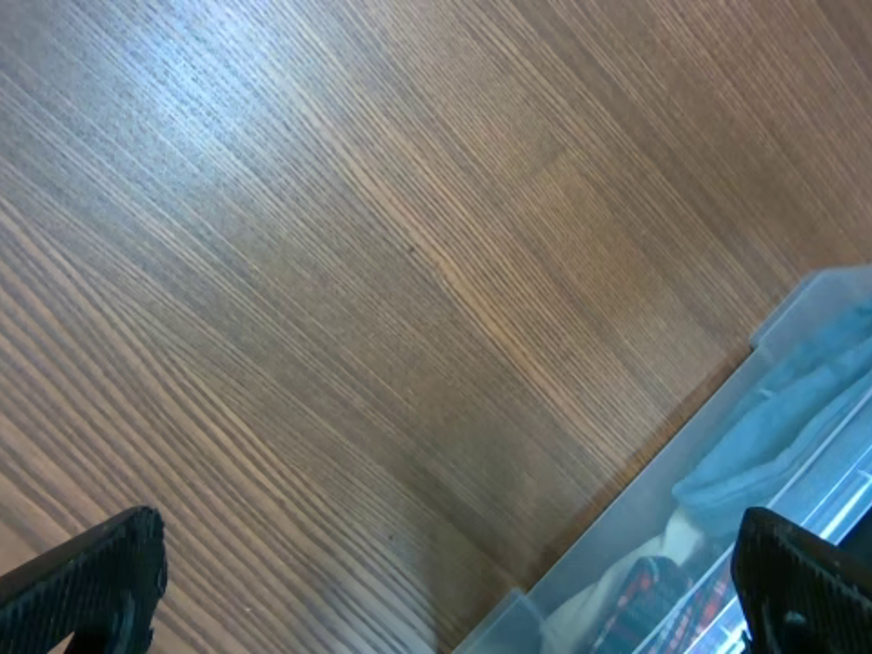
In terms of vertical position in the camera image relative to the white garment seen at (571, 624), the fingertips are further up.
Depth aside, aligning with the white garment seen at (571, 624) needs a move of 6.4 centimeters right and 21.2 centimeters down.
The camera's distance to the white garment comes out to 31.8 centimeters.
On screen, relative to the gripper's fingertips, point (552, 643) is lower.
